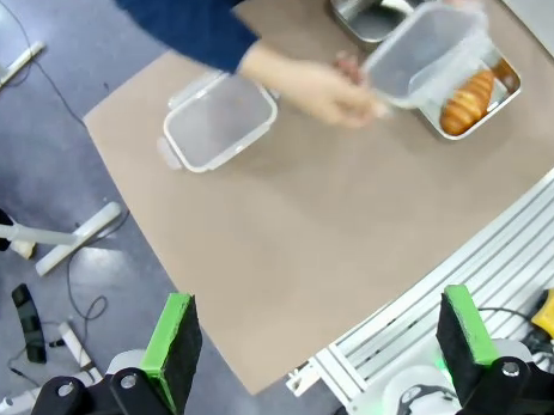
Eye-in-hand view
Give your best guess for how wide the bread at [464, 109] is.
62 mm.
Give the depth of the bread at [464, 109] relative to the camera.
674 mm.
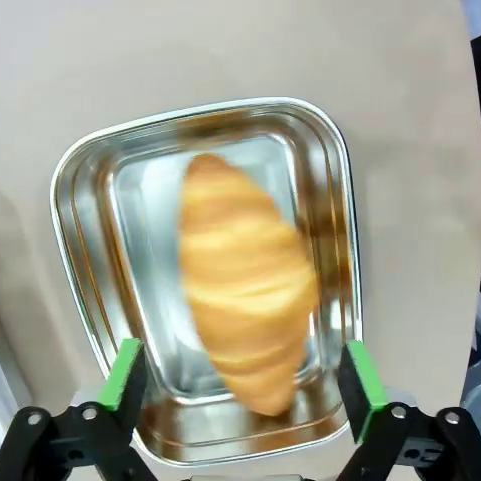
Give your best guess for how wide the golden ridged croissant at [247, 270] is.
62 mm.
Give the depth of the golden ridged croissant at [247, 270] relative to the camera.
163 mm.
